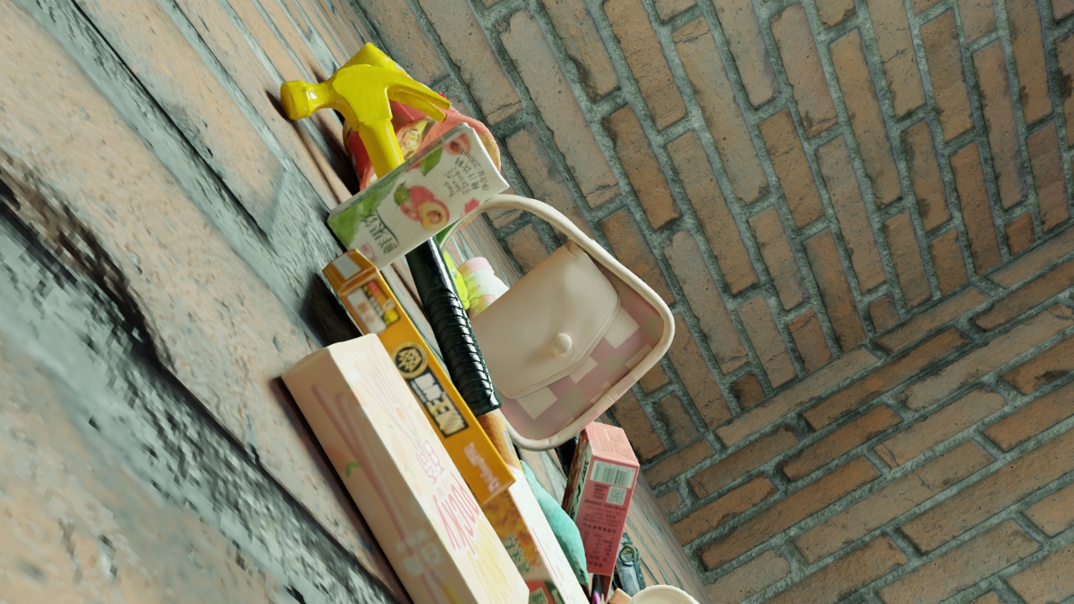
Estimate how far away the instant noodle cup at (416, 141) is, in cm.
74.6
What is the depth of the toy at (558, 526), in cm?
62.3
